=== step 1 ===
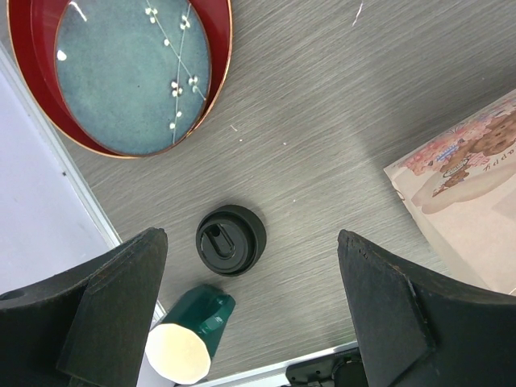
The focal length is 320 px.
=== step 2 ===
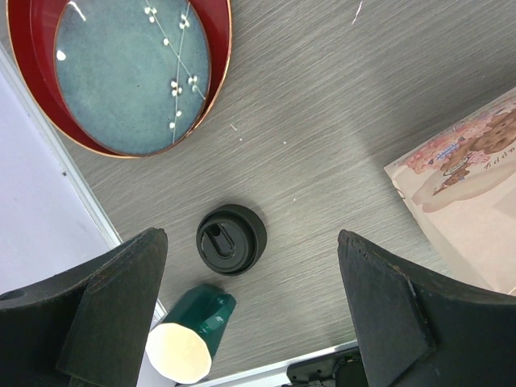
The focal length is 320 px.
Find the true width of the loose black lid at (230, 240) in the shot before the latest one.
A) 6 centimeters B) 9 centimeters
B

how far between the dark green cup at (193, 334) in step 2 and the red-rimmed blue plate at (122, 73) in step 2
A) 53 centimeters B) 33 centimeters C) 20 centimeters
B

